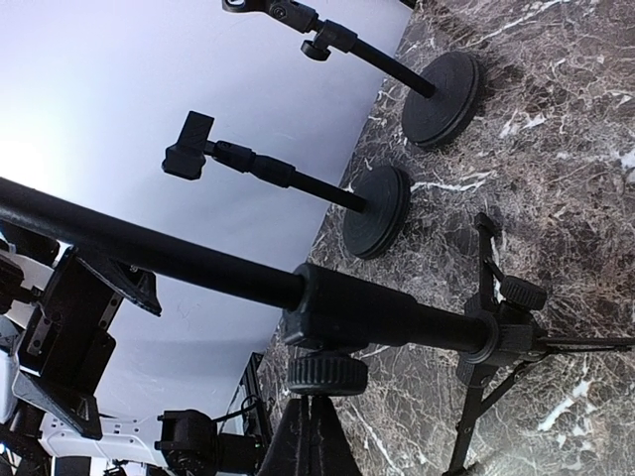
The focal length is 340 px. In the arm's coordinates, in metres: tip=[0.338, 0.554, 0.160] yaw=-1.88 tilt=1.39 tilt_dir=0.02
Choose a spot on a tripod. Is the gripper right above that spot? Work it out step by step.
Tripod: at (335, 311)
Spot straight below the gripper: (534, 414)
Offset right in the picture ≈ 0.022 m (measured in the arm's xy plane; from this camera angle, the point appears left of the landing spot)
Offset up in the picture ≈ 0.023 m
Picture right, in the arm's axes = (cos(yaw), sin(yaw)) = (cos(-1.88), sin(-1.88)) = (-0.304, -0.953)
Picture up, in the arm's axes = (-sin(yaw), cos(yaw)) = (0.953, -0.304)
Move = offset right × picture right + offset up × picture up = 0.022 × (-0.304, -0.953) + 0.023 × (0.953, -0.304) = (0.015, -0.028) m
Target = tip + move = (0.338, 0.554) + (0.015, -0.028) = (0.353, 0.526) m
Distance to move = √(0.015² + (-0.028)²) = 0.032 m
Lined up (within 0.02 m)? 0.032 ≥ 0.02, so no
